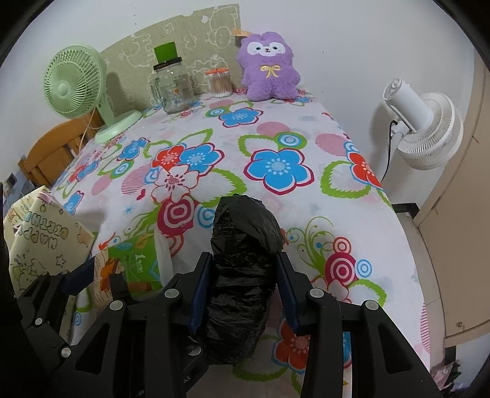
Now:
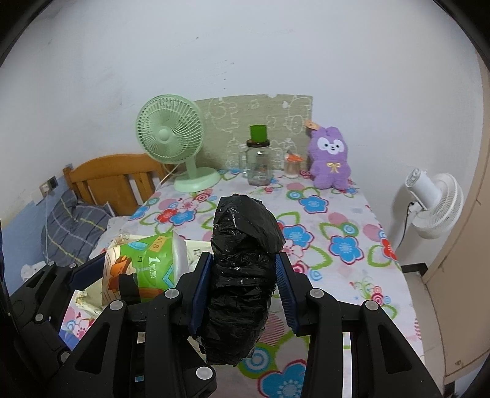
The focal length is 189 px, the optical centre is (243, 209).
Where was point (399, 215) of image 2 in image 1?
[380, 138]
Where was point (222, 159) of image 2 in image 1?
[145, 97]
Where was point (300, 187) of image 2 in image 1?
[228, 103]
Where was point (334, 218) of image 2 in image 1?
[266, 128]
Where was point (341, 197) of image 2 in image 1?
[286, 106]
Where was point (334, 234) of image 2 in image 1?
[260, 148]
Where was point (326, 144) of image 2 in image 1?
[258, 48]
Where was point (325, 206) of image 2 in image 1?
[256, 116]
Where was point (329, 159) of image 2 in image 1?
[262, 63]
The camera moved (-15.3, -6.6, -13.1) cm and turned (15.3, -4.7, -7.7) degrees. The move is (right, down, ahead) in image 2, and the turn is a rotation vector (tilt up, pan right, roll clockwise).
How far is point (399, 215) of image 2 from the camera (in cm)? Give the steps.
Match in image 1: (380, 138)
Lens distortion: too large to triangulate
Depth ≈ 69.7 cm
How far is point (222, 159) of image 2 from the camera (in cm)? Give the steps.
Match in image 1: (145, 97)
Lens distortion: too large to triangulate
Depth ≈ 72.2 cm
